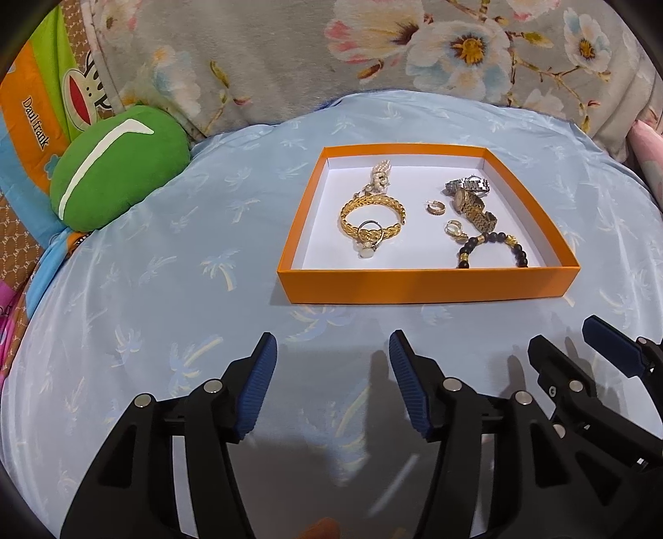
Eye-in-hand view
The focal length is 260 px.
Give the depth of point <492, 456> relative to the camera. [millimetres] 81 millimetres
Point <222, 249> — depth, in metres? 0.22 metres
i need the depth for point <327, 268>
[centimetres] 19 centimetres
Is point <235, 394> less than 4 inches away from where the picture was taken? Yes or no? Yes
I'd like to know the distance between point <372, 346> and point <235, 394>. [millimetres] 87 millimetres
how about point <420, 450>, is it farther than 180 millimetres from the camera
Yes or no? No
